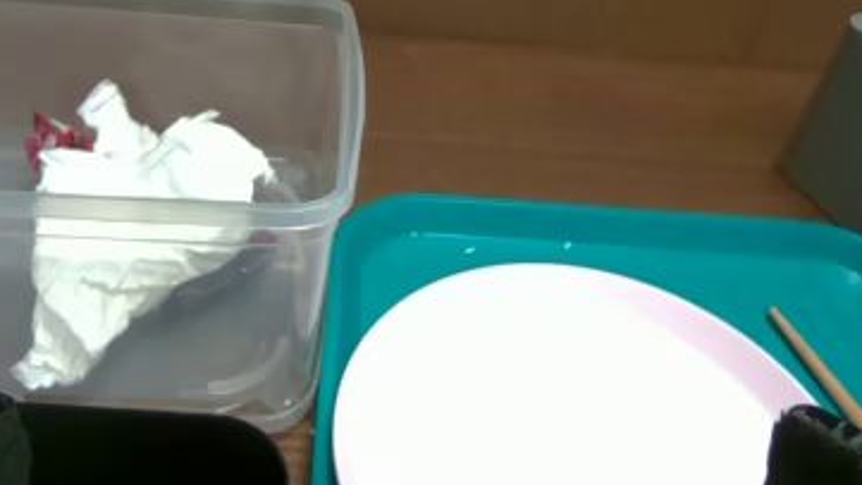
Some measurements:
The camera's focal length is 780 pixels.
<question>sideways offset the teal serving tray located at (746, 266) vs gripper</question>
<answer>Right by 7.1 inches</answer>
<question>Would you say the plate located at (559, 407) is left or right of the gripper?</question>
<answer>Right</answer>
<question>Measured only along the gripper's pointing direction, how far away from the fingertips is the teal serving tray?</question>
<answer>10.5 inches</answer>
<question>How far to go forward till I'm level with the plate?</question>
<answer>6.3 inches</answer>
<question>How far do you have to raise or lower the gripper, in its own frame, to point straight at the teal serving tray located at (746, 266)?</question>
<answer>Down by 6.0 inches</answer>
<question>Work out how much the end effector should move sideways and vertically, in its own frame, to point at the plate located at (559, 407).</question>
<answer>Right by 2.5 inches and down by 5.8 inches</answer>
